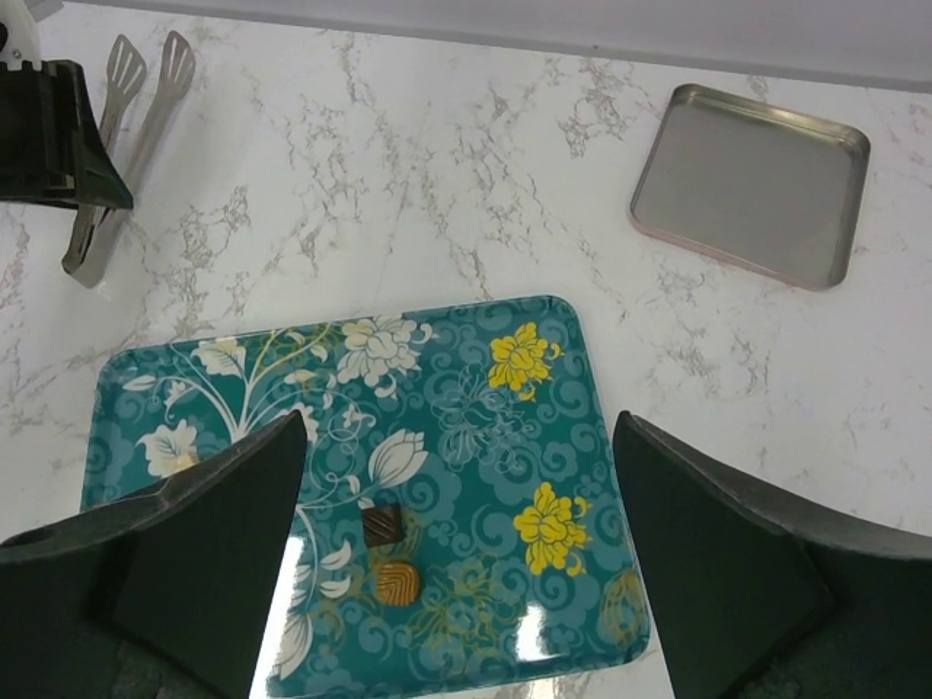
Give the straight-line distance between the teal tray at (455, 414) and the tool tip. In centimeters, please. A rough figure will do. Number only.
28
